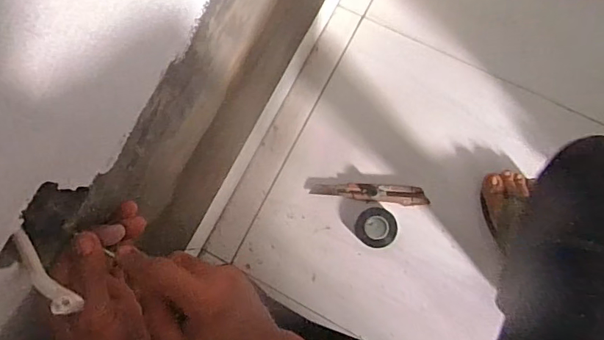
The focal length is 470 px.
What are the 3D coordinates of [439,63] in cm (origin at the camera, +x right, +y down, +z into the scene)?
(24.0, -18.7, 84.5)

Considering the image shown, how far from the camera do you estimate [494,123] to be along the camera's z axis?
32.43 inches

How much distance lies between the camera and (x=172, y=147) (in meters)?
0.47

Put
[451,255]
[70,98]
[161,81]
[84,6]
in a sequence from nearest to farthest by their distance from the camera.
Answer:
[84,6], [70,98], [161,81], [451,255]

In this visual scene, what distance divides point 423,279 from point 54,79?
26.52 inches

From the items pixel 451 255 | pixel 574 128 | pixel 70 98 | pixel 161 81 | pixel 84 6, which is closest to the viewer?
pixel 84 6

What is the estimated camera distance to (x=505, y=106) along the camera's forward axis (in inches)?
32.51

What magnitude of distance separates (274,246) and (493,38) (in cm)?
64.0

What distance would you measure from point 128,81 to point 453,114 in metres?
0.64

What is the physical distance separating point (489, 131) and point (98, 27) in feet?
2.31

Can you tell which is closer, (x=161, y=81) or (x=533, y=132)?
(x=161, y=81)

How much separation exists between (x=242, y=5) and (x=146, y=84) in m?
0.15

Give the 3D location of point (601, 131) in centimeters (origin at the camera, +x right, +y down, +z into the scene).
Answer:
(53.5, -7.1, 88.5)

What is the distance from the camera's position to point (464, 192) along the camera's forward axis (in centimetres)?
82.1

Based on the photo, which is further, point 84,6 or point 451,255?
point 451,255

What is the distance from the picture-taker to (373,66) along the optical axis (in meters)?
0.85

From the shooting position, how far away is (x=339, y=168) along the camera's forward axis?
32.42 inches

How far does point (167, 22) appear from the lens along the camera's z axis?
33.9 cm

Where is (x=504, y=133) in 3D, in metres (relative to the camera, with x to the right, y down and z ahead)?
(0.337, -0.062, 0.815)

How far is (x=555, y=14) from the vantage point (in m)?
0.91

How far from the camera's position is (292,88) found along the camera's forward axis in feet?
2.78

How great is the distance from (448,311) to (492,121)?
325 millimetres
